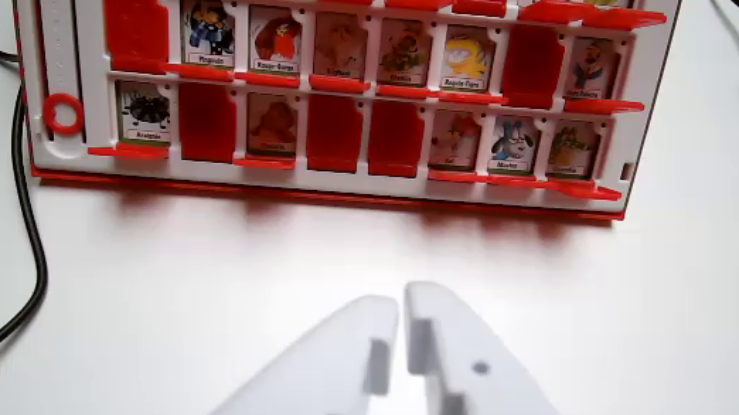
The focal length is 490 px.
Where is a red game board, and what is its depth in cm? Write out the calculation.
Position in the image: (346, 54)
Edges: (23, 72), (661, 72)
Size in the image = 661 - 23 = 638 px
Real size: about 30.6 cm
Distance from the camera = focal length * real size / size in the image = 490 * 30.6 / 638 = 23.5 cm
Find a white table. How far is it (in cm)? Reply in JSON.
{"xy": [629, 351], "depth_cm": 23.7}
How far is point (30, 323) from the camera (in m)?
0.22
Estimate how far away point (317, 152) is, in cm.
25.0
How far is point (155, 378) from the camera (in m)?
0.21
